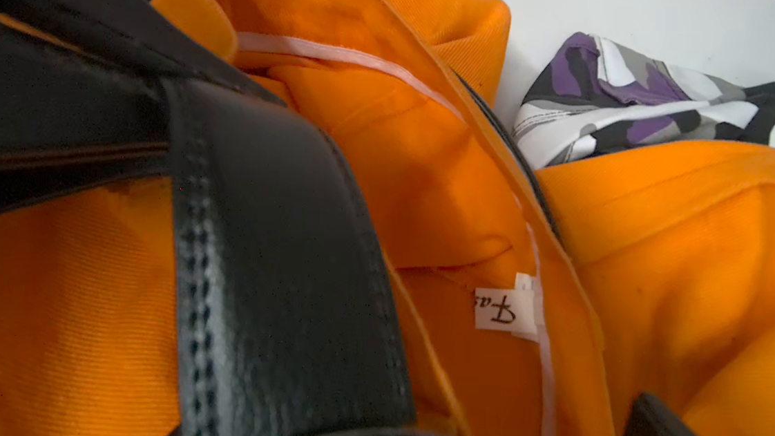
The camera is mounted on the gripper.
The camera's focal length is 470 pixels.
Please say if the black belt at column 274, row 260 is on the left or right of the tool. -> left
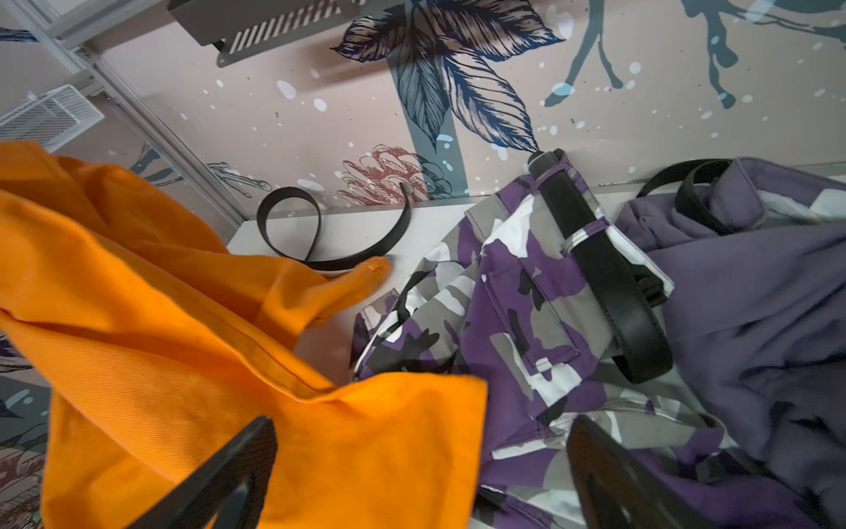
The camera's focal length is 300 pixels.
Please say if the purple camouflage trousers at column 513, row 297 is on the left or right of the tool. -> right
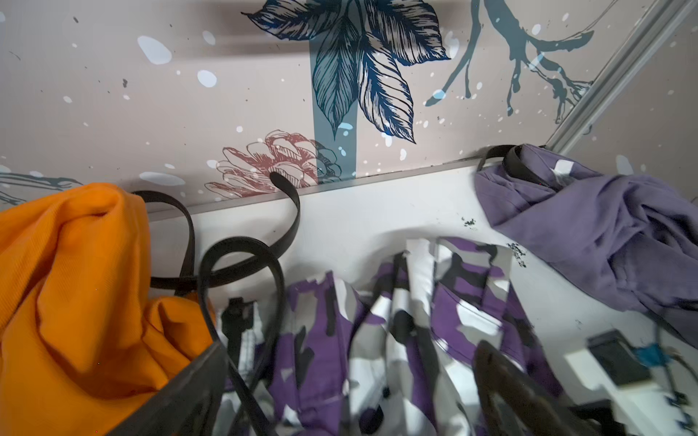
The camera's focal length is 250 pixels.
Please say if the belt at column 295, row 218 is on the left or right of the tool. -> left
